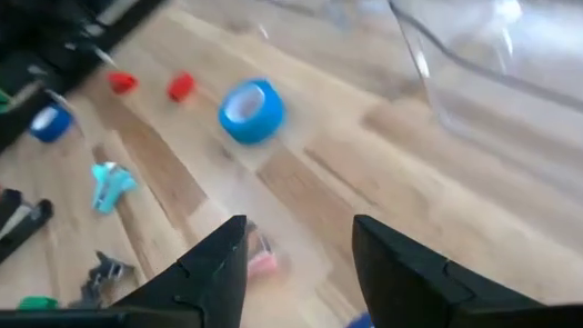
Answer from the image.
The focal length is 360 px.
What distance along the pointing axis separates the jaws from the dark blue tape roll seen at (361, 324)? 6.7 cm or so.
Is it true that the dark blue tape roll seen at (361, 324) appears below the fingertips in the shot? Yes.
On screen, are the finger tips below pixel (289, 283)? No.
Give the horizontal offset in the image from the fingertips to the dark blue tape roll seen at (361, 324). Maybe 4.2 cm to the right.
